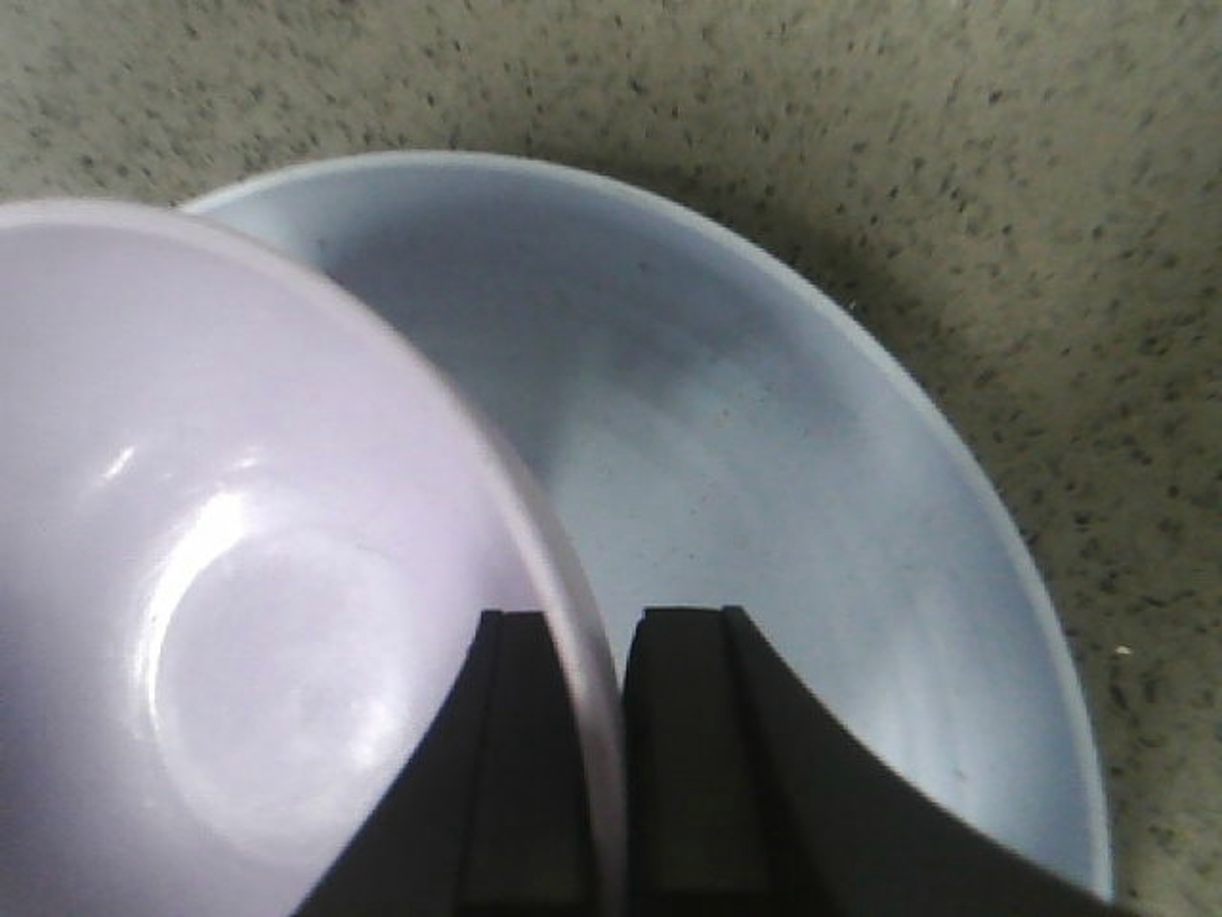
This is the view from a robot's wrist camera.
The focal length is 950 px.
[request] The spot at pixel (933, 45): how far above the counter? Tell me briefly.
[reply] It's 0.0 inches up.
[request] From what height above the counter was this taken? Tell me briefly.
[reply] It's 7.1 inches up.
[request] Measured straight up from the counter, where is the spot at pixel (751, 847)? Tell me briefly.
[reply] Its height is 3.7 inches.
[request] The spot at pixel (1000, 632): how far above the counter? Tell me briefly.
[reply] Its height is 0.9 inches.
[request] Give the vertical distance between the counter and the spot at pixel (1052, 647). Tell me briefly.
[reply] It's 1.1 inches up.
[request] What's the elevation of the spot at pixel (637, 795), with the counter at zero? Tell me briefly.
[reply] Its height is 3.4 inches.
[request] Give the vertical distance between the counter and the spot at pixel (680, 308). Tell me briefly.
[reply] It's 0.8 inches up.
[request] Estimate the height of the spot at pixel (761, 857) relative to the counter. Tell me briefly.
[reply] Its height is 3.7 inches.
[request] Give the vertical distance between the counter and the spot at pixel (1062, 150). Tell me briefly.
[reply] Its height is 0.0 inches.
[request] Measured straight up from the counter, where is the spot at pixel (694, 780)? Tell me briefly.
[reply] Its height is 3.4 inches.
